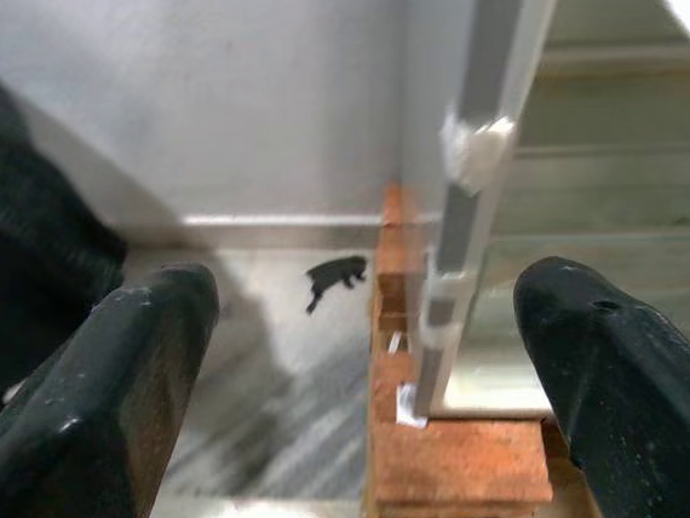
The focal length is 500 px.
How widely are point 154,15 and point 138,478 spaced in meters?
0.712

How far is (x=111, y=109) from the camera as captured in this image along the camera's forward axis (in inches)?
30.20

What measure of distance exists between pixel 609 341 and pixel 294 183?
830 millimetres

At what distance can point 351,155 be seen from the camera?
0.824 m

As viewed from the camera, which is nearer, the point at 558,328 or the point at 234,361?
the point at 558,328

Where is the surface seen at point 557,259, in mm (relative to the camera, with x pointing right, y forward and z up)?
(43, 101, 0)

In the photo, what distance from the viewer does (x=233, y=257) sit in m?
0.995

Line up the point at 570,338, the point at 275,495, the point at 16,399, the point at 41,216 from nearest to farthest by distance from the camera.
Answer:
the point at 16,399
the point at 570,338
the point at 41,216
the point at 275,495

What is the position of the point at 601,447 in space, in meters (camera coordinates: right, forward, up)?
(0.038, 0.073, -0.028)

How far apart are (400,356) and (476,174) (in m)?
0.435

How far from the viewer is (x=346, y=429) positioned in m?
0.797

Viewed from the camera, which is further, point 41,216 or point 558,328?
point 41,216

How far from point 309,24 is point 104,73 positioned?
0.314 m

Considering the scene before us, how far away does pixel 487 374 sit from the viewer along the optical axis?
58.3 centimetres

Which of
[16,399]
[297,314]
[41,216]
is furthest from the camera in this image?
[297,314]

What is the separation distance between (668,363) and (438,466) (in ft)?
1.868

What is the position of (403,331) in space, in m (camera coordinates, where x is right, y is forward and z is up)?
(0.101, 0.851, -0.124)

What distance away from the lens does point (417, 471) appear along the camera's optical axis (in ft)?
1.897

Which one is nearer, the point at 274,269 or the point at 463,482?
the point at 463,482

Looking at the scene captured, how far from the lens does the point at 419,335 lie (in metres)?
0.437

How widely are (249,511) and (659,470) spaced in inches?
30.86

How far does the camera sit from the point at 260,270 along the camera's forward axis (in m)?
0.973

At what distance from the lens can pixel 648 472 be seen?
63 mm
